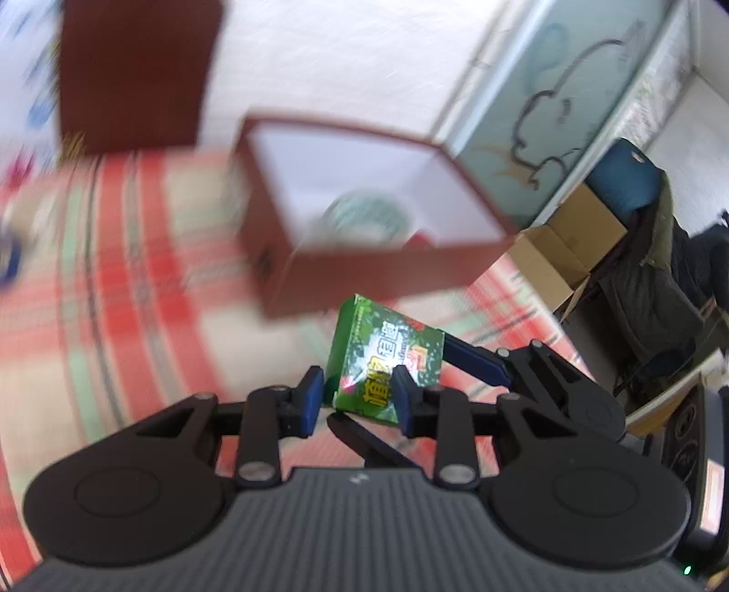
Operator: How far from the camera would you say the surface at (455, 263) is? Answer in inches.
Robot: 13.5 inches.
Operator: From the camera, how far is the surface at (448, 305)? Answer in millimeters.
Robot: 405 millimeters.
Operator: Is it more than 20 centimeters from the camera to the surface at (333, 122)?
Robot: Yes.
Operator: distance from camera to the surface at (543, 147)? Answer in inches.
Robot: 36.7 inches.
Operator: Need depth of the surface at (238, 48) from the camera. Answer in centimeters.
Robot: 34.9 centimeters.
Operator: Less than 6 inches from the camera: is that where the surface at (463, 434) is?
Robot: Yes.
